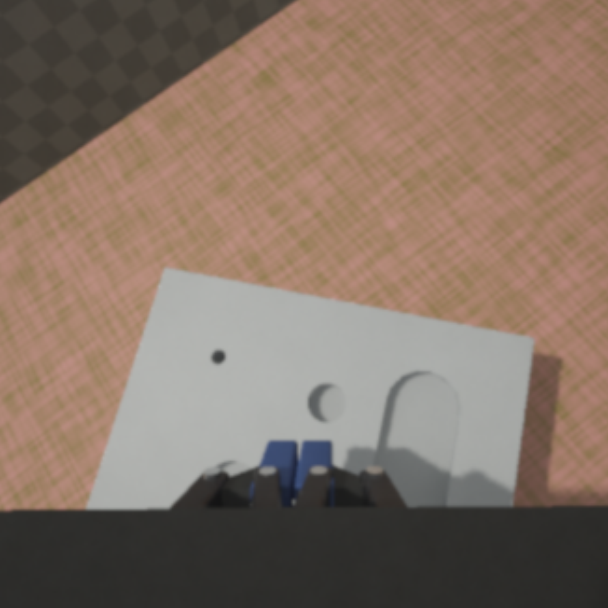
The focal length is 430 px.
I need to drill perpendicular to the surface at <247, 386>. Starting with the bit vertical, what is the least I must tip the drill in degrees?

0 deg.

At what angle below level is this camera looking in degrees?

71 deg.

